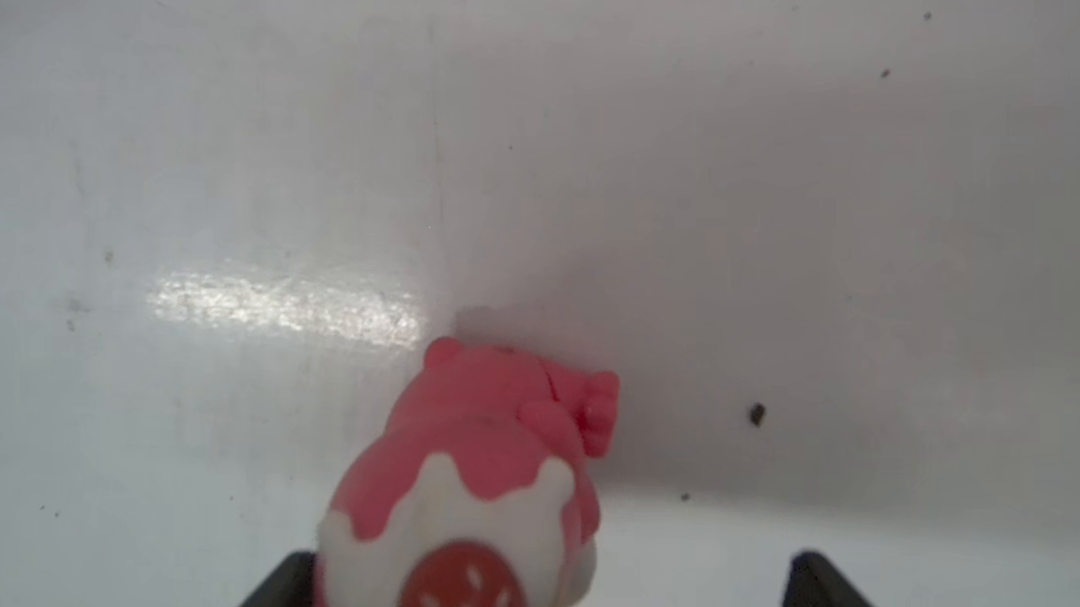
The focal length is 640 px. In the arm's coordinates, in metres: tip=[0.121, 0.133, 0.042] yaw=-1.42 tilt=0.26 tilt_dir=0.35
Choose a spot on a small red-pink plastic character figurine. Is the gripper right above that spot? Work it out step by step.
Small red-pink plastic character figurine: pixel (461, 522)
Where the gripper would land: (565, 460)
Error right in the picture ≈ -0.010 m
Error up in the picture ≈ 0.025 m, ignoring height (the point only appears below the landing spot because of the viewpoint)
Picture right, in the arm's axes = (cos(yaw), sin(yaw)) = (cos(-1.42), sin(-1.42)) = (0.150, -0.989)
Picture up, in the arm's axes = (-sin(yaw), cos(yaw)) = (0.989, 0.150)
Move = error right × picture right + error up × picture up = -0.010 × (0.150, -0.989) + 0.025 × (0.989, 0.150) = (0.023, 0.014) m
Goal = tip + move = (0.121, 0.133) + (0.023, 0.014) = (0.144, 0.147) m
Distance to move = √(0.023² + 0.014²) = 0.027 m
Lined up (within 0.02 m)? 0.027 ≥ 0.02, so no
